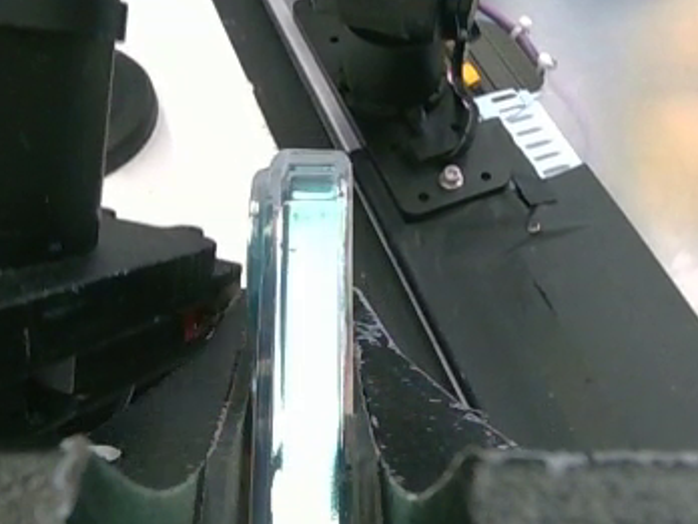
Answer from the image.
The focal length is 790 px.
Camera-to-spot at pixel (546,290) range in centimeters? 43.1 cm
how about the spot at pixel (696,326), is it farther than 70 cm from the camera no
closer one? the spot at pixel (201,145) / the spot at pixel (422,454) the spot at pixel (422,454)
Is the spot at pixel (620,426) less than 90 cm from the camera? yes
Checking: how far is the spot at pixel (636,59) from my camera right now in centimeters? 52.8 cm
Next, the distance between the spot at pixel (247,173) and the spot at pixel (696,326). Report lengths in centimeters. 26.3 cm
What's the distance to the spot at pixel (247,173) from the camera position in centimeters? 47.3 cm
